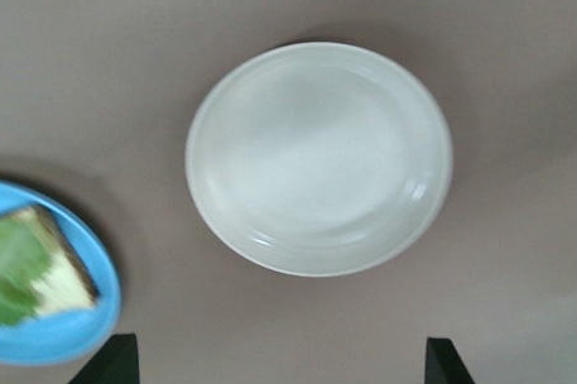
**Question:** Which of the two, the blue plate at pixel <53, 339> or the bread slice at pixel <67, 288>, is closer to the fingers of the gripper?
**Answer:** bread slice

